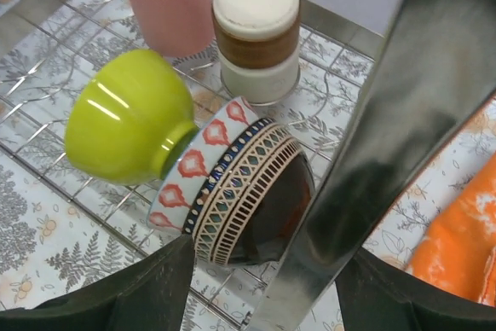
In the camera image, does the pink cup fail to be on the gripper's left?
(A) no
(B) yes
(A)
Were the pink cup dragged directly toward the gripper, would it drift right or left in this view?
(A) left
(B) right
(B)
